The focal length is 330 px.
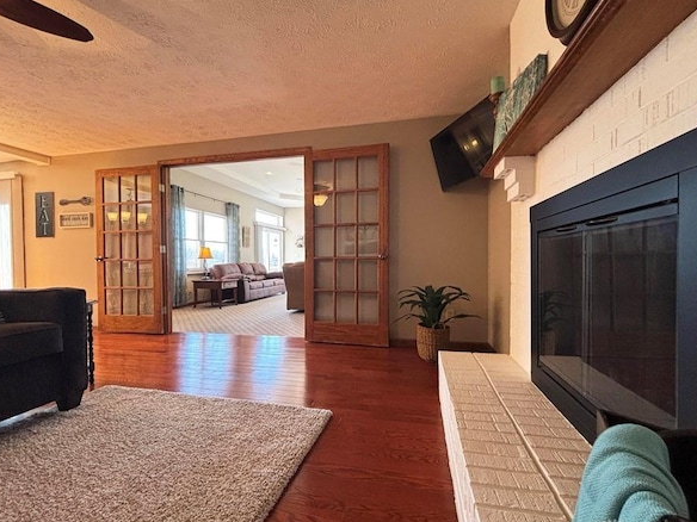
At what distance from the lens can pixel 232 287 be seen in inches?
249

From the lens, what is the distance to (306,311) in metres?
3.49

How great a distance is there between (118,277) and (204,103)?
100 inches

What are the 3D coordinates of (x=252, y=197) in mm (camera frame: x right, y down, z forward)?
(-2525, -1672, 8674)

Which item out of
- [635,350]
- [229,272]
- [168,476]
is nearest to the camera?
[635,350]

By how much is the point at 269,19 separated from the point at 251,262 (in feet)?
22.0

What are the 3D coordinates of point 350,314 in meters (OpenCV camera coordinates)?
(0.02, 0.55, 3.38)

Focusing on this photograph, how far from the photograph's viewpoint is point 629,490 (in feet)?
1.03

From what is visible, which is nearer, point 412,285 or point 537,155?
point 537,155

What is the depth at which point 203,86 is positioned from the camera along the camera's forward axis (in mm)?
2625

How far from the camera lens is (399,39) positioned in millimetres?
2067

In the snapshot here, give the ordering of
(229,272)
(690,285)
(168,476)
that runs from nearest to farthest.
(690,285) < (168,476) < (229,272)

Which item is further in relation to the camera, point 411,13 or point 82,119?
point 82,119

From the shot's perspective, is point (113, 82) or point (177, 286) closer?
point (113, 82)

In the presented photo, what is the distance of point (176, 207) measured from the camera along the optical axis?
5899 millimetres

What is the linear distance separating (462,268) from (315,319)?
158 cm

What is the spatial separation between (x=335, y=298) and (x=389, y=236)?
0.85 meters

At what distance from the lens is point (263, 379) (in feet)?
7.49

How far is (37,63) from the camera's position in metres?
2.29

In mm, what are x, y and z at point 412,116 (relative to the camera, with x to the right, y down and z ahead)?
(621, -1400, 3185)

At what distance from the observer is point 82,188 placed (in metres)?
4.21

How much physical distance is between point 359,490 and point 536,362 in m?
0.93

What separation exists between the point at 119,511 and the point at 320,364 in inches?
66.2
